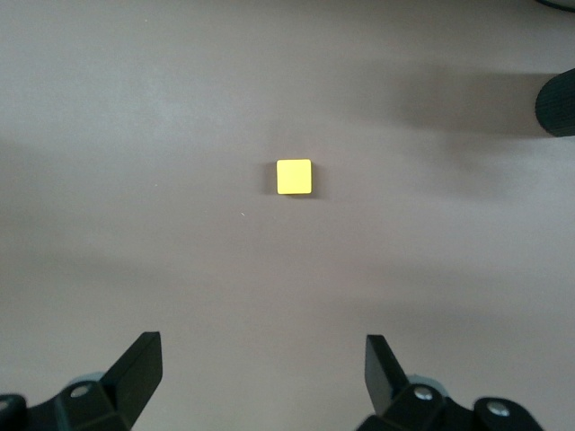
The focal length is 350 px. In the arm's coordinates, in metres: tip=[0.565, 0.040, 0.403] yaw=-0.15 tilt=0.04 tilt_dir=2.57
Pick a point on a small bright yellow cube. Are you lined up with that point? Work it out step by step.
Small bright yellow cube: pixel (294, 172)
Going straight down, the gripper lands at: (290, 228)
Error right in the picture: about 0.008 m
Error up in the picture: about 0.090 m
Picture right, in the arm's axes = (cos(yaw), sin(yaw)) = (cos(-0.15), sin(-0.15)) = (0.989, -0.149)
Picture up, in the arm's axes = (-sin(yaw), cos(yaw)) = (0.149, 0.989)
Move = error right * picture right + error up * picture up = 0.008 * (0.989, -0.149) + 0.090 * (0.149, 0.989) = (0.021, 0.088) m
Target = tip + move = (0.565, 0.040) + (0.021, 0.088) = (0.586, 0.128) m
Length of the move = sqrt(0.021^2 + 0.088^2) = 0.090 m
Lined up (within 0.02 m)? 0.090 >= 0.02, so no
